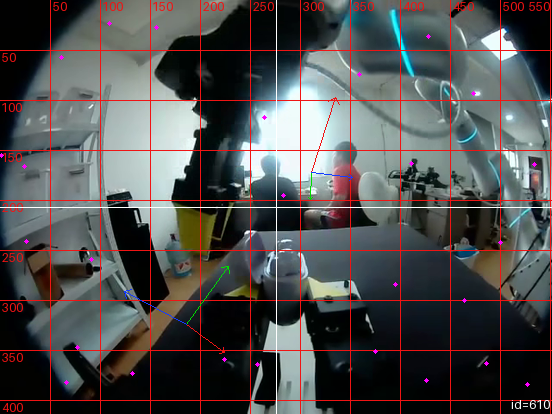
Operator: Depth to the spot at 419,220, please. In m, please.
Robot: 1.75 m
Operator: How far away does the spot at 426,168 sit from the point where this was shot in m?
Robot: 1.96 m
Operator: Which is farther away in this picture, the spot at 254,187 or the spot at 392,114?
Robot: The spot at 392,114
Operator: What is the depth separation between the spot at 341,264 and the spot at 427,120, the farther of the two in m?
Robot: 1.34 m
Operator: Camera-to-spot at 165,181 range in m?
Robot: 1.86 m
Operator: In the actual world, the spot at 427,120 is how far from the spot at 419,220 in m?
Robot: 1.50 m
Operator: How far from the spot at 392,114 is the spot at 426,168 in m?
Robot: 1.10 m
